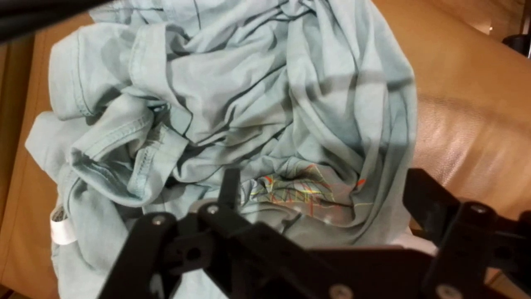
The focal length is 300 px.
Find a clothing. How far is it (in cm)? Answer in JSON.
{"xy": [236, 96], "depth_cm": 21.3}
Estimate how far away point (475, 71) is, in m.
0.286
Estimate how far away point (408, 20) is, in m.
0.269
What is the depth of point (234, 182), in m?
0.139
